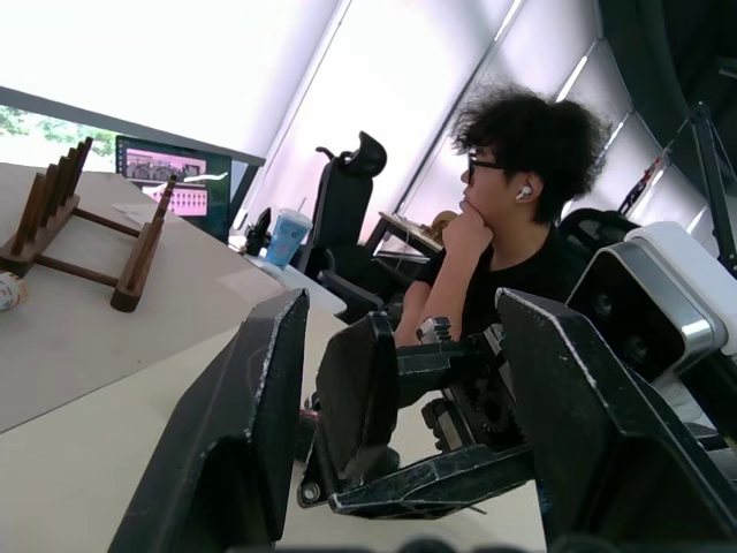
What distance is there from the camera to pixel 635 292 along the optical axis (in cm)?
13.9

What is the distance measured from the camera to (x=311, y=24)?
1289mm

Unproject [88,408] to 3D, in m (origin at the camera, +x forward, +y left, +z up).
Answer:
(0.309, 0.194, -0.093)

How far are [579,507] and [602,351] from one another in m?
0.024

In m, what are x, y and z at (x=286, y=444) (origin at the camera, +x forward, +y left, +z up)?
(0.075, 0.014, -0.028)

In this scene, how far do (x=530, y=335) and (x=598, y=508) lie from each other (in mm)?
31

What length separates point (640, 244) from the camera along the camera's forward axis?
14.2cm

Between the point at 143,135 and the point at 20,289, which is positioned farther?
the point at 143,135

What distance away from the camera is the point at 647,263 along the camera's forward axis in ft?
0.454

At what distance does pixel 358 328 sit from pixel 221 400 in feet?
0.212

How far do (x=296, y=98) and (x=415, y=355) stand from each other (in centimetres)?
136.7

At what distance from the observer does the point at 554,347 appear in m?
0.077

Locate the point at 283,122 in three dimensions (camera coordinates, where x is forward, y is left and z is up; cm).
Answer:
(136.6, 25.7, 45.9)

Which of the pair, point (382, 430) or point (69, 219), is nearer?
point (382, 430)

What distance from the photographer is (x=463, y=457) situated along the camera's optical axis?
0.136m

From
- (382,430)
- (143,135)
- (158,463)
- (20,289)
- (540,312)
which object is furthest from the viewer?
(143,135)

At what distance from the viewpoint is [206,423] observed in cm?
6.2

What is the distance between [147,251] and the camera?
1.647 feet

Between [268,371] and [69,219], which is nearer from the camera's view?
[268,371]

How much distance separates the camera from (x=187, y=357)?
41.2 centimetres

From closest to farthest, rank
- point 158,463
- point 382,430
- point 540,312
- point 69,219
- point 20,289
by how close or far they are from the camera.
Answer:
point 158,463 < point 540,312 < point 382,430 < point 20,289 < point 69,219

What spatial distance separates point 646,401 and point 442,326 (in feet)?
0.412

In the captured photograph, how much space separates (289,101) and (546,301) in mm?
1388
